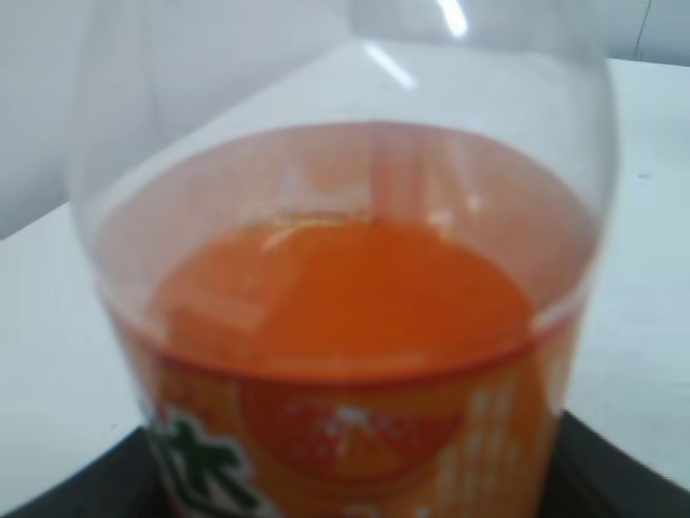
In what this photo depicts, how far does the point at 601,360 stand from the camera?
0.812 feet

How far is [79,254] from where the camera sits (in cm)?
32.5

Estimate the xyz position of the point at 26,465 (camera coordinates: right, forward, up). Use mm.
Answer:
(-127, 213, -89)

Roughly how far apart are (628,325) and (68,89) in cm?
38.4

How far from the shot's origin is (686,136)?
1.426 feet

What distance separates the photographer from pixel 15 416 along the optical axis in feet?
0.76

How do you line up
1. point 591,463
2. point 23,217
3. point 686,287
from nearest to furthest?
point 591,463, point 686,287, point 23,217

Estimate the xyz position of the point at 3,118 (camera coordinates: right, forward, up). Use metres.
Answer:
(-0.217, 0.340, 0.078)

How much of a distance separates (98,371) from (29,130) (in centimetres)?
19.7

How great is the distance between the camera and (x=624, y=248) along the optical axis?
31.6cm

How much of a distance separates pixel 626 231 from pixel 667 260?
0.104ft

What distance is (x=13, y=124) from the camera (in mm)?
347

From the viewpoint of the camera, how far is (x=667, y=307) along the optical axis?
0.904 ft

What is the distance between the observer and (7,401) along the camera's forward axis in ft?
0.78

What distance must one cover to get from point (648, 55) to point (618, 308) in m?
0.47

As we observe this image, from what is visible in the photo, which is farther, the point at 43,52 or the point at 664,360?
the point at 43,52
